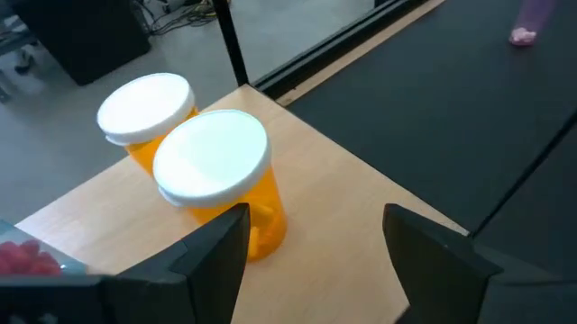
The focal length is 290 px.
Input: Suppose a bug flipped the camera feed horizontally. Would the pink bottle seen at [532, 22] then show up to the right or left of the white cap seen at [149, 104]?
Output: left
Input: In an unmirrored copy of the camera image, which side of the pink bottle seen at [532, 22] would the white cap seen at [149, 104] appear on: right or left?
Output: left
